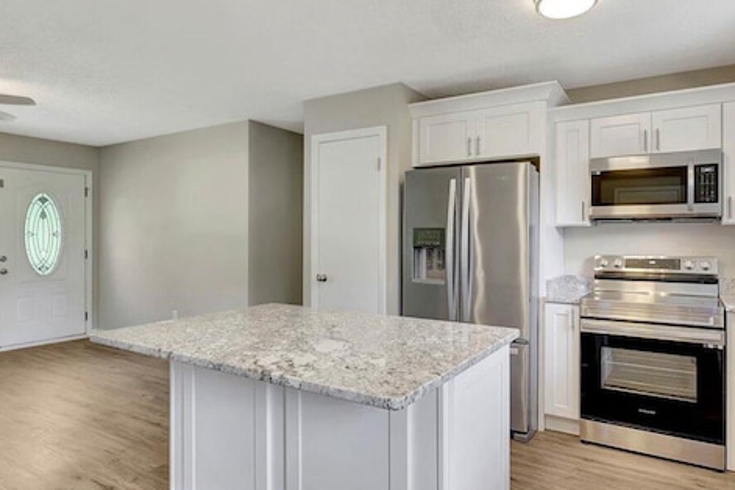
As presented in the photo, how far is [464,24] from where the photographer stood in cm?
250

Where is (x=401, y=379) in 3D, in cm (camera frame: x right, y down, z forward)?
(10, 37, 128)

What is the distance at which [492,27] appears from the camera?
8.29 ft

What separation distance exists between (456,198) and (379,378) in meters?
2.05

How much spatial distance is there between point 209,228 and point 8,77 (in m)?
2.07

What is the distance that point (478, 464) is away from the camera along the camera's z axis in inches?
63.8

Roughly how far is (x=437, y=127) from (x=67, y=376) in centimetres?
403

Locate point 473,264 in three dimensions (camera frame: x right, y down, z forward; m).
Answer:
(0.72, 0.13, 3.09)

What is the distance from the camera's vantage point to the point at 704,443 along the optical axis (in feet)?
8.27

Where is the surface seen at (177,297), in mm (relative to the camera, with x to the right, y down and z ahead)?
(-2117, 588, 5354)

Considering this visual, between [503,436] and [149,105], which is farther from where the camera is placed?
[149,105]

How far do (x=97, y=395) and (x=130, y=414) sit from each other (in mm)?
639

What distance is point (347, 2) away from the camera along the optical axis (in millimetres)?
2322

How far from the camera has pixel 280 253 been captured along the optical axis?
5116mm

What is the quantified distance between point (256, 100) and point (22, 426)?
294 cm

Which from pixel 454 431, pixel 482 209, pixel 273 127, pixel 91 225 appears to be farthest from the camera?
pixel 91 225

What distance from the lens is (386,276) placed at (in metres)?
3.51

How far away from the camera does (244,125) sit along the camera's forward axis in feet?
15.7

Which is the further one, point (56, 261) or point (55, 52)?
point (56, 261)

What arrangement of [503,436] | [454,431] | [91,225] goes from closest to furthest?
[454,431], [503,436], [91,225]

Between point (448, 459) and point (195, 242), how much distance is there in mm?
4387

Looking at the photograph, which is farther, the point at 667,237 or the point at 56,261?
the point at 56,261

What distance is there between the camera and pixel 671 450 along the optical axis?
8.57 feet
